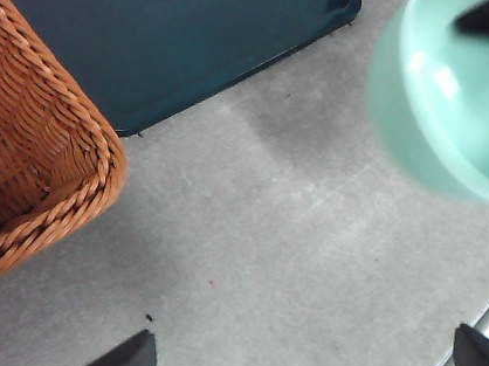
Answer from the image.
Facing the lens head-on, would the dark tray at pixel <159, 20> be off to your right or left?
Options: left | right
Answer: right
In a selfie-style mirrored version of this photo, is the basket at pixel <36, 149> on the right side?
Options: no | yes
Answer: yes
